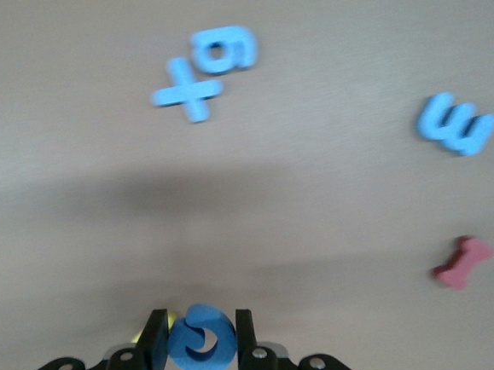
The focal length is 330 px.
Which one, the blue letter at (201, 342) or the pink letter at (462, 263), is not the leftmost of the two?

The pink letter

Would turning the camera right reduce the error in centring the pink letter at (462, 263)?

Yes

